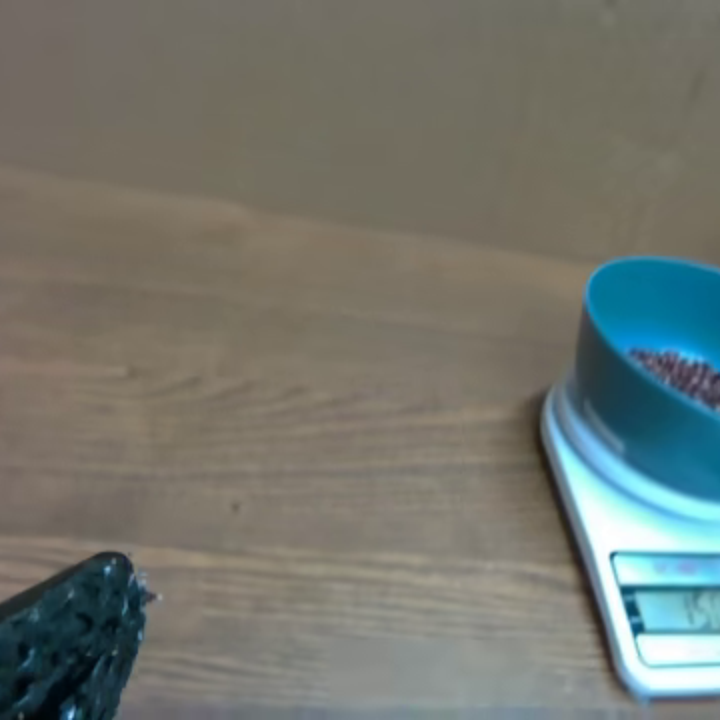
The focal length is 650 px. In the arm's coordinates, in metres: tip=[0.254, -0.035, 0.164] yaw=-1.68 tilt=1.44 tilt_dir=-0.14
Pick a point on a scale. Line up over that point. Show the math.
Scale: pixel (679, 551)
Where the gripper would land: below the picture
Error right in the picture ≈ 0.150 m
Error up in the picture ≈ 0.157 m
Picture right, in the arm's axes = (cos(yaw), sin(yaw)) = (cos(-1.68), sin(-1.68)) = (-0.109, -0.994)
Picture up, in the arm's axes = (-sin(yaw), cos(yaw)) = (0.994, -0.109)
Move = error right × picture right + error up × picture up = 0.150 × (-0.109, -0.994) + 0.157 × (0.994, -0.109) = (0.140, -0.166) m
Target = tip + move = (0.254, -0.035) + (0.140, -0.166) = (0.394, -0.201) m
Distance to move = √(0.140² + (-0.166)²) = 0.217 m
Lined up already (within 0.02 m)? 0.217 ≥ 0.02, so no
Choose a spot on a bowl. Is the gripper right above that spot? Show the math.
Bowl: pixel (665, 303)
Where the gripper would land: below the picture
Error right in the picture ≈ 0.158 m
Error up in the picture ≈ 0.313 m
Picture right, in the arm's axes = (cos(yaw), sin(yaw)) = (cos(-1.68), sin(-1.68)) = (-0.109, -0.994)
Picture up, in the arm's axes = (-sin(yaw), cos(yaw)) = (0.994, -0.109)
Move = error right × picture right + error up × picture up = 0.158 × (-0.109, -0.994) + 0.313 × (0.994, -0.109) = (0.294, -0.191) m
Target = tip + move = (0.254, -0.035) + (0.294, -0.191) = (0.548, -0.226) m
Distance to move = √(0.294² + (-0.191)²) = 0.351 m
Lined up (within 0.02 m)? 0.351 ≥ 0.02, so no
